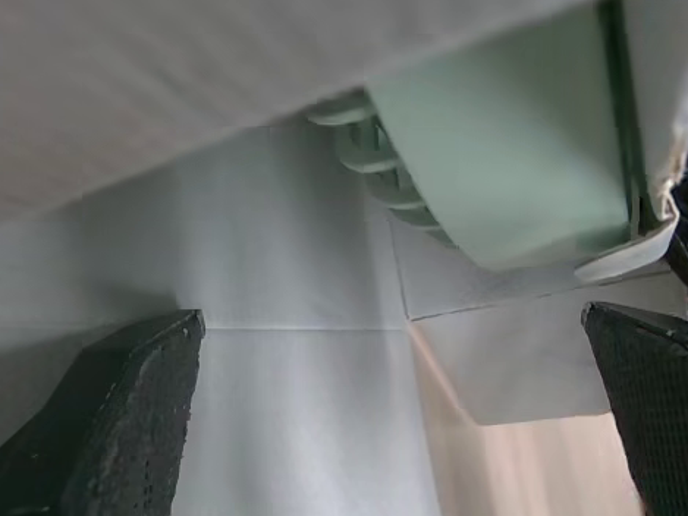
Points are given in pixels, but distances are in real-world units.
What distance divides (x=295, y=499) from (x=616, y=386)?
68 mm

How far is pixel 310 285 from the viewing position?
14.1cm

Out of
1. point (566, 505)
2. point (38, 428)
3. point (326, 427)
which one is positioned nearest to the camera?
point (38, 428)

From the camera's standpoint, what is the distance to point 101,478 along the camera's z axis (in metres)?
0.061

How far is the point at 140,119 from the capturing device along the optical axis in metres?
0.055

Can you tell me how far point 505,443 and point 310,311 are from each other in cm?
15.1

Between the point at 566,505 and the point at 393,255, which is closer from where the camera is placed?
the point at 393,255

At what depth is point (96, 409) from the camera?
65 mm

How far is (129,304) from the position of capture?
0.315ft

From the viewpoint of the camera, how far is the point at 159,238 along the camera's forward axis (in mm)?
104

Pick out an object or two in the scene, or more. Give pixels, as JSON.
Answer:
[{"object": "pale green plastic fan", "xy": [512, 144]}]

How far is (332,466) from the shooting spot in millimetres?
132

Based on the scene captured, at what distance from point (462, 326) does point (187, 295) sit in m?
0.104

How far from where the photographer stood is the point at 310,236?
0.145m

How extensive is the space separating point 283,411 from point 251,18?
91mm

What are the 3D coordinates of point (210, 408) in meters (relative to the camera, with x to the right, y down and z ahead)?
(-0.024, 0.027, 0.105)

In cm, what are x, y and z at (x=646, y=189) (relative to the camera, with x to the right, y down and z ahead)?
(3.9, -0.9, 7.2)

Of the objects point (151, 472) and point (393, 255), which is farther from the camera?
point (393, 255)
